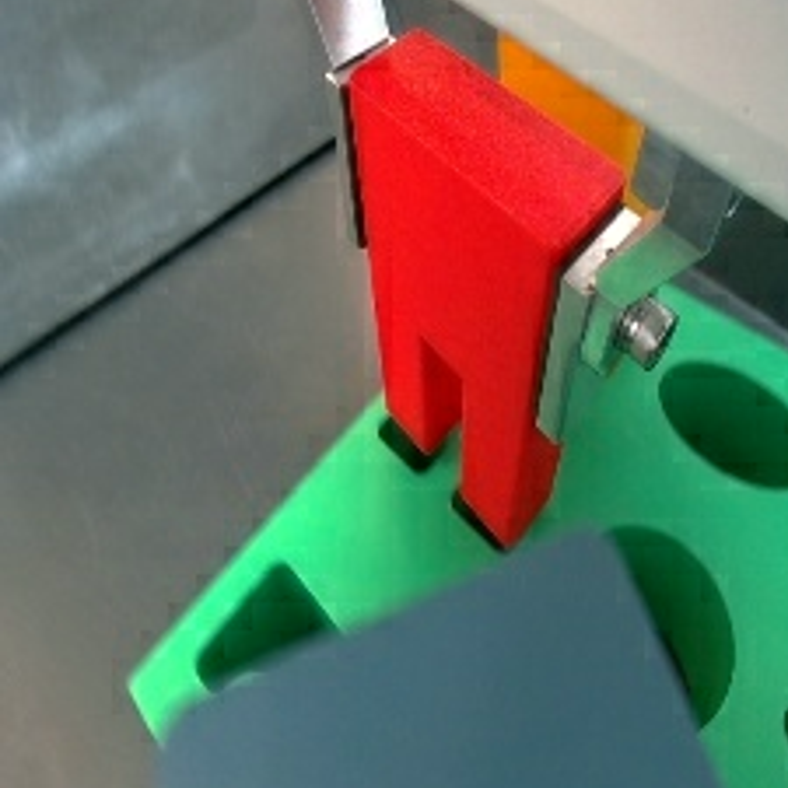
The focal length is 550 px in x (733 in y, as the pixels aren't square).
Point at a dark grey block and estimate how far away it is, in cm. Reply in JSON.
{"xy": [537, 705], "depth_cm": 6.5}
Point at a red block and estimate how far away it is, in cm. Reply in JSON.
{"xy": [478, 204], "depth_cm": 11.2}
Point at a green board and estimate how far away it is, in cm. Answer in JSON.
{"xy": [747, 495], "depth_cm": 18.7}
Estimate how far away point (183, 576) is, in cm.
25.3
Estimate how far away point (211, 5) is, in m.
0.39
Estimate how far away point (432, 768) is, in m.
0.06
